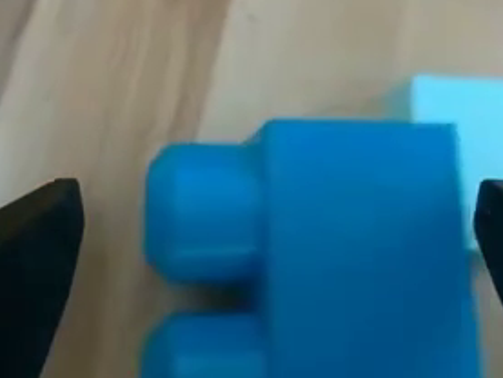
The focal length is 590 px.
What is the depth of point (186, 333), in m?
0.101
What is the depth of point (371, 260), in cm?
10.5
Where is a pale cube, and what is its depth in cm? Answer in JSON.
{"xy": [482, 135], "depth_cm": 13.3}
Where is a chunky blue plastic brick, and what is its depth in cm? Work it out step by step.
Pixel: (329, 257)
Edges: (162, 274), (471, 274)
Size in pixels = 471 - 162 = 309 px
Actual size ≈ 5.6 cm
Distance from the camera = focal length × actual size / size in pixels = 590 × 5.6 / 309 = 10.7 cm
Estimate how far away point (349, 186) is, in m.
0.108
